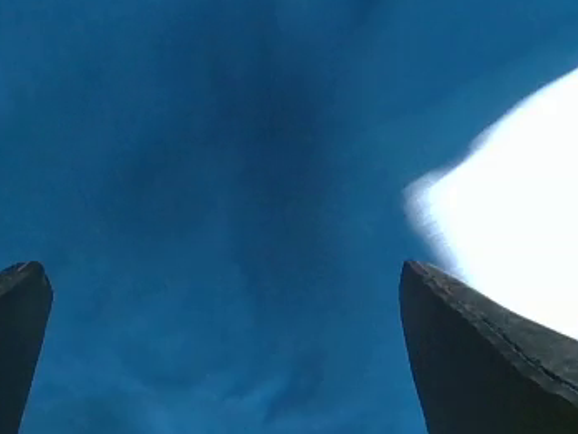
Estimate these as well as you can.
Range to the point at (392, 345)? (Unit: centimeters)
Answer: 21.3 cm.
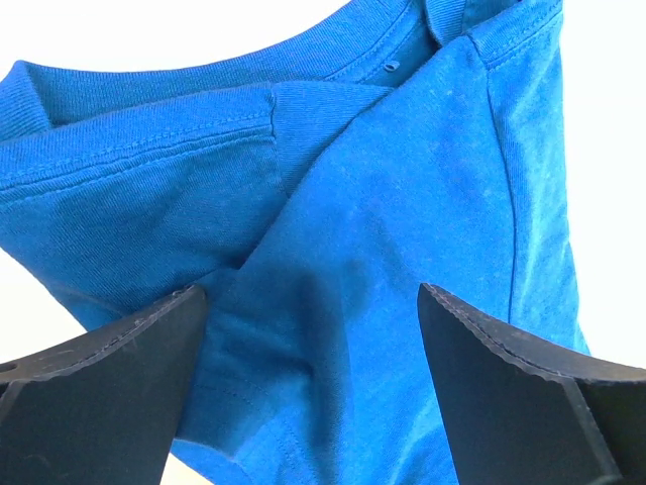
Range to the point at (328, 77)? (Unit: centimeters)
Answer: 15.8 cm.
